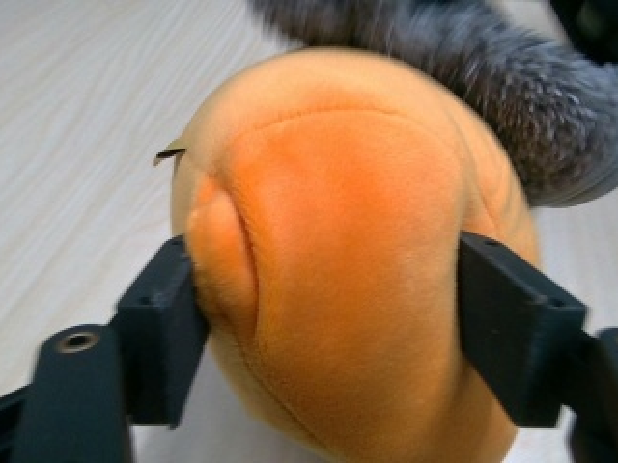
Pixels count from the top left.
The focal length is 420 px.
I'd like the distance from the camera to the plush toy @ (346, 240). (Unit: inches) 3.1 inches
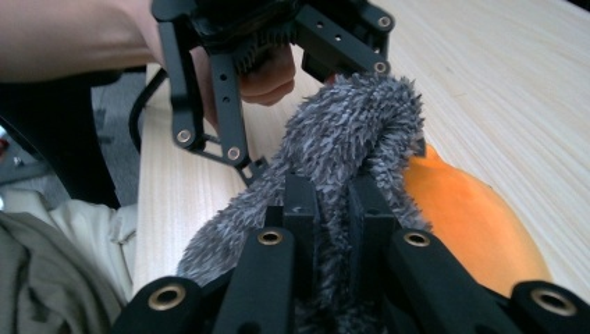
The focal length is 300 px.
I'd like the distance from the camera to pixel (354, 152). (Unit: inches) 3.4 inches
